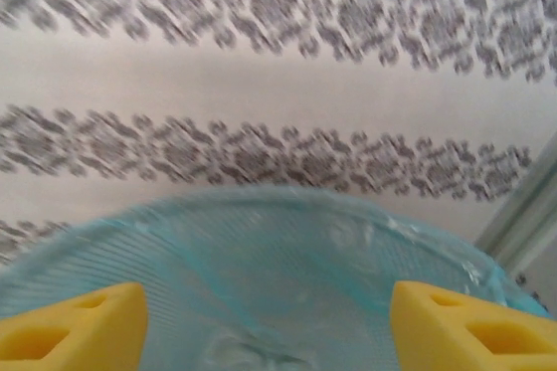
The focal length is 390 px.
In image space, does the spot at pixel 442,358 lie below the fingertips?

Yes.

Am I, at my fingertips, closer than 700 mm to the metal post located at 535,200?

Yes.

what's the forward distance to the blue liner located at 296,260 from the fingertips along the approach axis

The blue liner located at 296,260: 0.088 m.

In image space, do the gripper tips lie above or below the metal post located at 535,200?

In the picture, the gripper tips are below the metal post located at 535,200.

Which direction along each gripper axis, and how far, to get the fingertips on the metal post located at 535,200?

In the end effector's own frame, reaching the metal post located at 535,200 takes a move of 0.251 m to the right, 0.124 m down and 0.237 m forward.

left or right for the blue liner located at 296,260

Right for the blue liner located at 296,260.

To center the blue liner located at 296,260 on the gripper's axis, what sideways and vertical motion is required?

It's 0.015 m to the right and 0.063 m down in the gripper's frame.

